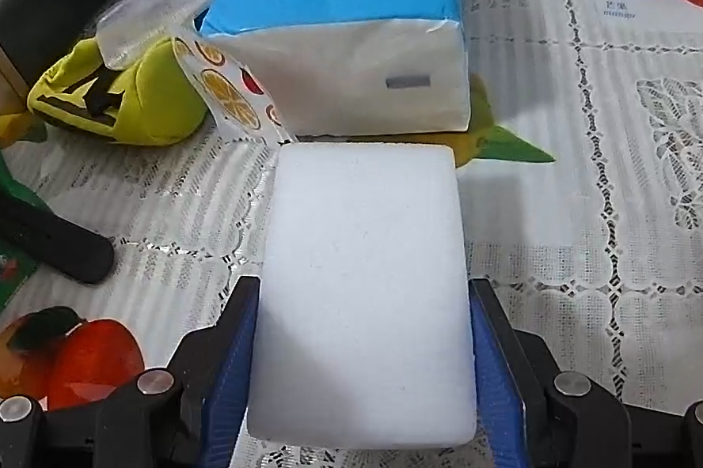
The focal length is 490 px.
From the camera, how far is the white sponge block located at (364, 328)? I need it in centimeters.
Close to 10.4 centimeters.
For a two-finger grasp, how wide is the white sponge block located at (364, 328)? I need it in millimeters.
My estimate is 48 millimeters.
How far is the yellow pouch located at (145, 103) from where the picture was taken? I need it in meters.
About 0.185 meters from the camera.
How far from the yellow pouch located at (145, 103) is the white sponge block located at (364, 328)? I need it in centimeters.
Looks like 13.5 centimeters.
